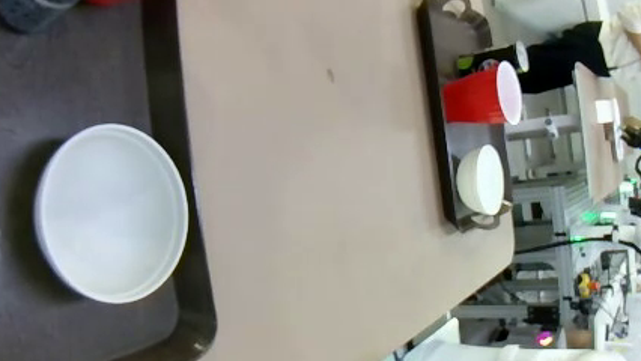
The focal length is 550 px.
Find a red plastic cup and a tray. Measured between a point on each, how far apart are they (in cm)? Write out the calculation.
Red plastic cup: at (485, 98), depth ~ 80.2 cm
Tray: at (0, 336), depth ~ 29.0 cm
Gap across the image ~ 48.3 cm
Depth gap = 80.2 - 29.0 = 51.2 cm
Distance = sqrt(gap across the image**2 + depth gap**2) = sqrt(48.3**2 + 51.2**2) = 70.4 cm
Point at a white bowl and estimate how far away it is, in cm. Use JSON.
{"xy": [110, 197], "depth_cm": 36.1}
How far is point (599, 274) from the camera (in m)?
2.69
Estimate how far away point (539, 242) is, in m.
2.81
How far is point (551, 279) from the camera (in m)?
2.74
